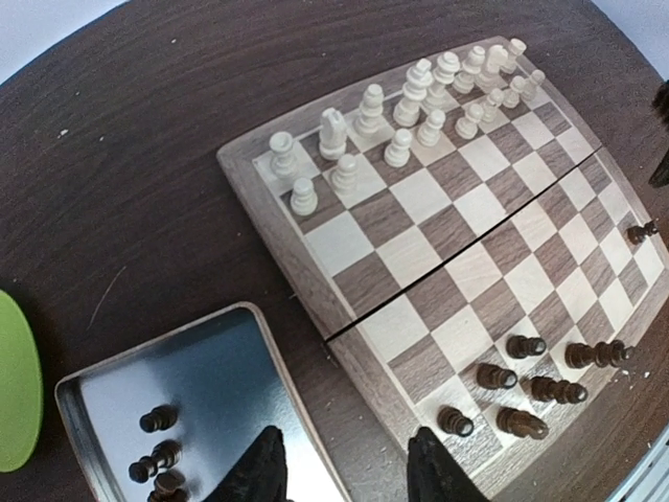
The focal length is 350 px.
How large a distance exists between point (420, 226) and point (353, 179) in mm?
50

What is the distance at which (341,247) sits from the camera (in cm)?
20.5

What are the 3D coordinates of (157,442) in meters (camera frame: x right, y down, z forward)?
(-0.124, 0.120, 0.189)

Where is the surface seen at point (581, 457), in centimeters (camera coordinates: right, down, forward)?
(18.6, 15.4, 20.3)

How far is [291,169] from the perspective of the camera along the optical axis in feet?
0.687

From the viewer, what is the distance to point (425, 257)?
0.679 ft

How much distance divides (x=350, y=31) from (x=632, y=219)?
1.006ft

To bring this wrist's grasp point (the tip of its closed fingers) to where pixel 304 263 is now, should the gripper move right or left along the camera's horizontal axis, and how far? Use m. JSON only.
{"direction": "left", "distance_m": 0.024}

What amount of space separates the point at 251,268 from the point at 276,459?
0.158 m

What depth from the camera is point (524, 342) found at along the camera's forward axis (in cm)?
18.3

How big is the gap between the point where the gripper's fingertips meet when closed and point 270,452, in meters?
0.026

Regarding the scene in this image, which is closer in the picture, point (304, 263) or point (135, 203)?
point (304, 263)

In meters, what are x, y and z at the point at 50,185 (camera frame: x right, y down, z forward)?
(-0.257, -0.066, 0.230)

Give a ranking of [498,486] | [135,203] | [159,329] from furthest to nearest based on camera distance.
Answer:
[135,203], [159,329], [498,486]

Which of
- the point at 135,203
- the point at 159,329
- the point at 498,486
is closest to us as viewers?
the point at 498,486

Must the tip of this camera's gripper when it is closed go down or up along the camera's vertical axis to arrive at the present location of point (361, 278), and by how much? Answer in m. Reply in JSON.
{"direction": "up", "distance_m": 0.043}

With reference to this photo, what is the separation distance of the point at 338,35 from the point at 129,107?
20.3cm

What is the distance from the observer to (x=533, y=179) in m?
0.228

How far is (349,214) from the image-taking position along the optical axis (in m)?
0.211

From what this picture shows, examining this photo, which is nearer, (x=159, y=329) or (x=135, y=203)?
(x=159, y=329)

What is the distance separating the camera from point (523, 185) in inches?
8.89

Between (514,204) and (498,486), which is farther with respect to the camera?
(514,204)

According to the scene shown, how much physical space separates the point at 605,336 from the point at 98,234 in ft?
1.259

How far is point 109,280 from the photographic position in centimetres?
21.5

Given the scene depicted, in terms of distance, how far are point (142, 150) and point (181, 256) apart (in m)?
0.102

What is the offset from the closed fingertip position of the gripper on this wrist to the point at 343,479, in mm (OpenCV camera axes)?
(-2, 86, 101)

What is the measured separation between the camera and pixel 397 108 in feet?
0.729
